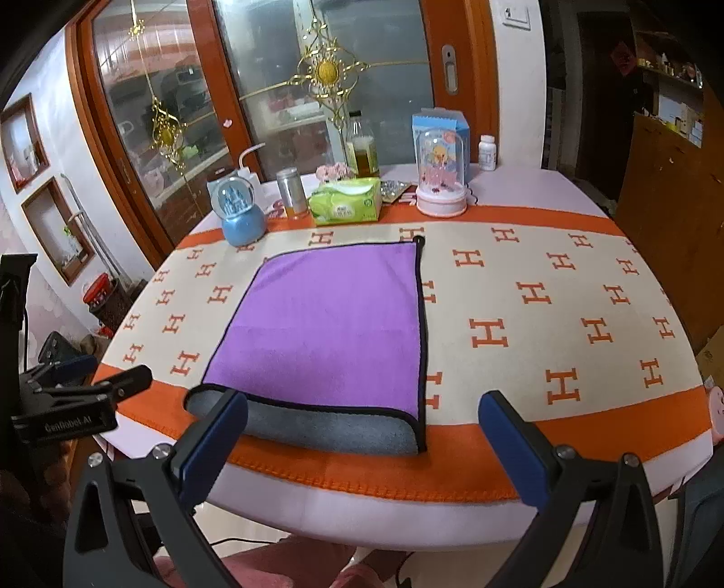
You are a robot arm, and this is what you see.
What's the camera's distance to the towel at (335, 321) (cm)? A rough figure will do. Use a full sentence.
The towel at (335, 321) appears at a camera distance of 37 cm.

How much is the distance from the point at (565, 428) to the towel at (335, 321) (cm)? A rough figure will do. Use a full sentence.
The straight-line distance between the point at (565, 428) and the towel at (335, 321) is 32 cm.

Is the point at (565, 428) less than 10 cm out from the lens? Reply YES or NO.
NO

